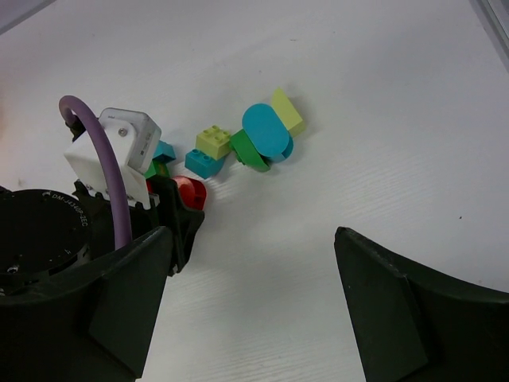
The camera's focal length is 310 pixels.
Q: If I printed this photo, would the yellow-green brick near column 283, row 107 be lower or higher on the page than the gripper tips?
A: higher
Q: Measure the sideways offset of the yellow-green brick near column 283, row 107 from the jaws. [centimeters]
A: 3.2 cm to the right
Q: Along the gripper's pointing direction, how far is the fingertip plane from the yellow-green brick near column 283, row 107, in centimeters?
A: ~19.9 cm
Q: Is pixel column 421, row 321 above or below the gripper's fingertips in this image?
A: below
